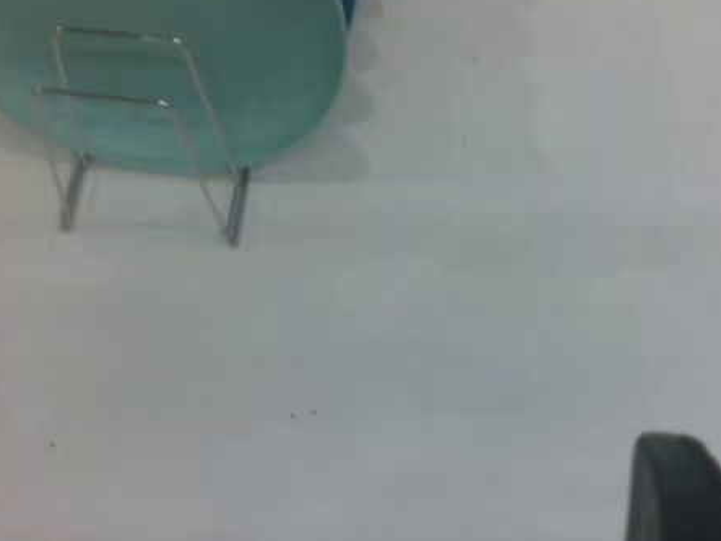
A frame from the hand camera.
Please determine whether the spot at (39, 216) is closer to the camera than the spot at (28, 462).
no

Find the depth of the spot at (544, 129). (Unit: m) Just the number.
0.535

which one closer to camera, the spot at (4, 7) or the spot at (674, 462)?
spot at (674, 462)

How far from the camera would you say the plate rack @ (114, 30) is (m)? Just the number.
0.449

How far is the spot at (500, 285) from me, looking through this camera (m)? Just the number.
0.484

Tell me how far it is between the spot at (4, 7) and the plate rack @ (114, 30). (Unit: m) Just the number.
0.050

